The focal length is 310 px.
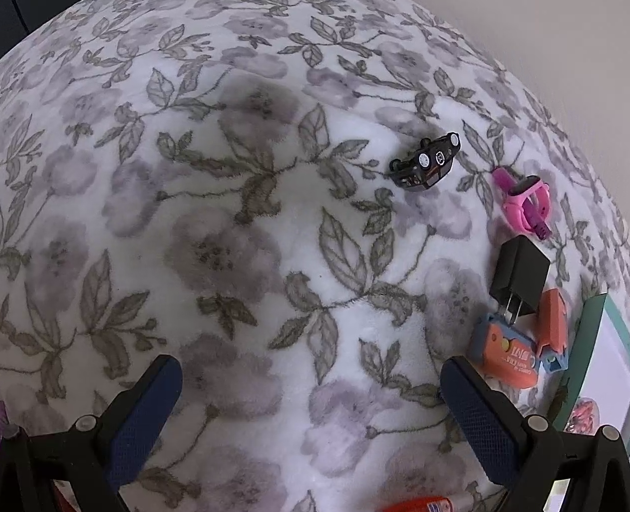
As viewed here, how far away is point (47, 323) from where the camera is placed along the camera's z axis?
153 millimetres

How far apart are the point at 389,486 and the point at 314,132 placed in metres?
0.269

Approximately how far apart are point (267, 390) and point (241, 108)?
0.694 feet

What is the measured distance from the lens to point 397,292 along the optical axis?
204 mm

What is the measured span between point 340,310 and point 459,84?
0.301 meters

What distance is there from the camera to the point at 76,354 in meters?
0.152

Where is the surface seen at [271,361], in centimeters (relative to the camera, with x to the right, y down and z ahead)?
(-2.6, 6.3, 17.7)

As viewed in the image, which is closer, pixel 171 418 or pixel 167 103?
pixel 171 418

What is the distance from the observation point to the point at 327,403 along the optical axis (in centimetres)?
17.5

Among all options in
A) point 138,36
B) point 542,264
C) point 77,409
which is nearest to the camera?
point 77,409

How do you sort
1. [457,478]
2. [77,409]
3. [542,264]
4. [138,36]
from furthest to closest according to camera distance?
[138,36] > [542,264] > [457,478] > [77,409]

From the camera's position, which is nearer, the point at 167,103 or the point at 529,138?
the point at 167,103

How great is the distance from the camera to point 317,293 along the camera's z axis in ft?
0.637

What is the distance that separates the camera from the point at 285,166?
0.713 ft

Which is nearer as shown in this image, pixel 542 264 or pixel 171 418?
pixel 171 418

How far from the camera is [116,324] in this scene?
0.165 m

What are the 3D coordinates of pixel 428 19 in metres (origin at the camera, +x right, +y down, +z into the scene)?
(0.173, -0.363, 0.342)

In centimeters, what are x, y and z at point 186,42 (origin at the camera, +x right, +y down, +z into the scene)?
(-13.4, -22.7, 24.7)

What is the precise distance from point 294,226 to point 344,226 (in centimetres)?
3.5

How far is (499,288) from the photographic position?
0.204 meters

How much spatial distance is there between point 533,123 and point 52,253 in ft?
1.756

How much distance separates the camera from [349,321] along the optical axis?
19.3 cm

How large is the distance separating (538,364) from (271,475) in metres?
0.217
